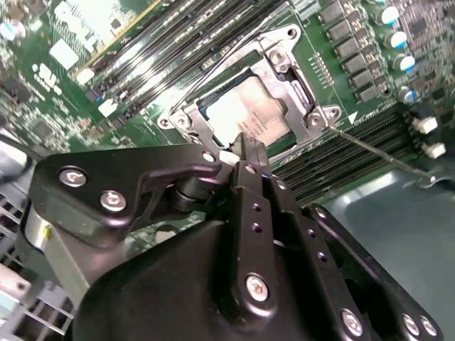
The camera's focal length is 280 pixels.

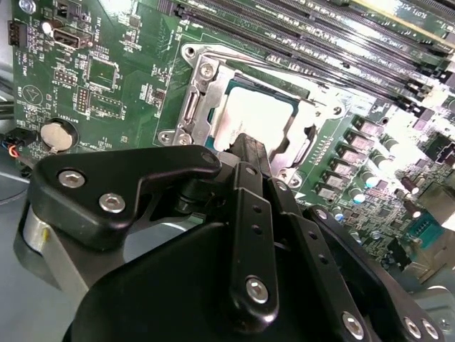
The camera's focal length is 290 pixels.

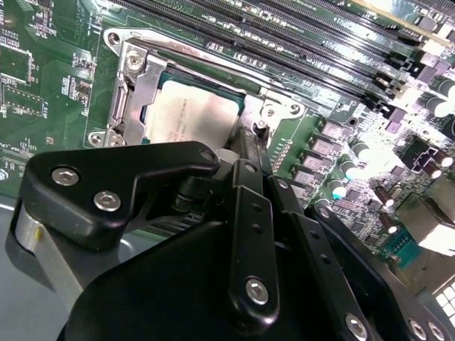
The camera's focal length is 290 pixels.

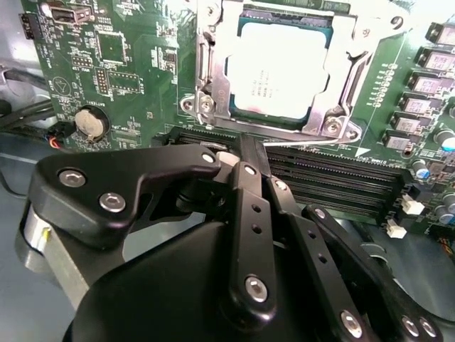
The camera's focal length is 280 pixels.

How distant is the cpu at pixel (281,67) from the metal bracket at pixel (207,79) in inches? approximately 1.5 inches
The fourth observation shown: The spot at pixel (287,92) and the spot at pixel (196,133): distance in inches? approximately 2.4 inches
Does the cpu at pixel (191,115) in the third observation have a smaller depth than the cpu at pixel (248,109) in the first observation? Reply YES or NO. YES
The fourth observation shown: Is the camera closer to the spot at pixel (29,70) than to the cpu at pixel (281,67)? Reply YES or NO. NO
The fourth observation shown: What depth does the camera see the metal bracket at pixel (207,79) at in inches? approximately 5.9 inches
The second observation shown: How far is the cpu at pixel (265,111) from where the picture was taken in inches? approximately 6.5 inches
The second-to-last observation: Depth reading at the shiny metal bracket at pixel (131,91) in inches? approximately 5.7 inches
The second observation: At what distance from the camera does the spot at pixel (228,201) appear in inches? approximately 4.1 inches
